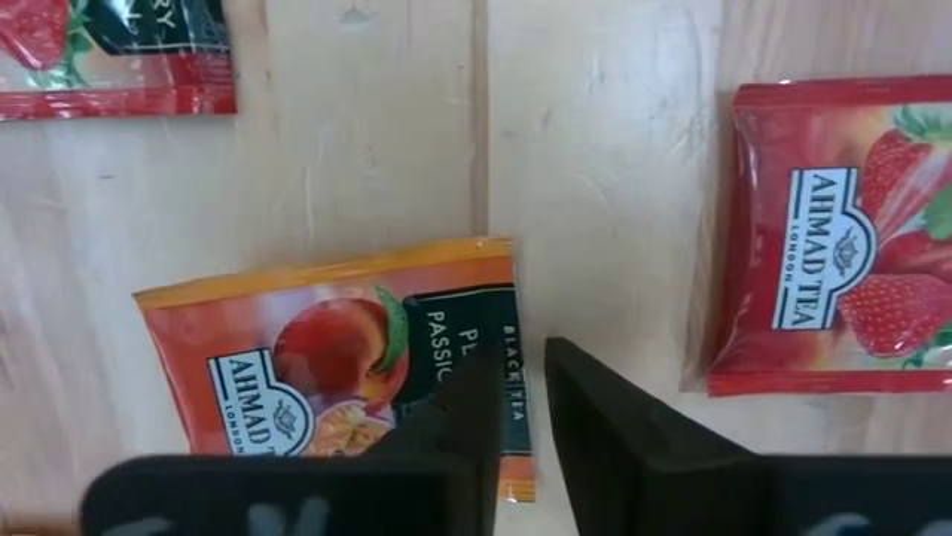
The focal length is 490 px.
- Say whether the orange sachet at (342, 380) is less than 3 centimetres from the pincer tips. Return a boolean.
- False
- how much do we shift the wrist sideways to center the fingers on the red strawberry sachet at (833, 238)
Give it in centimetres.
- Right: 5.6 centimetres.
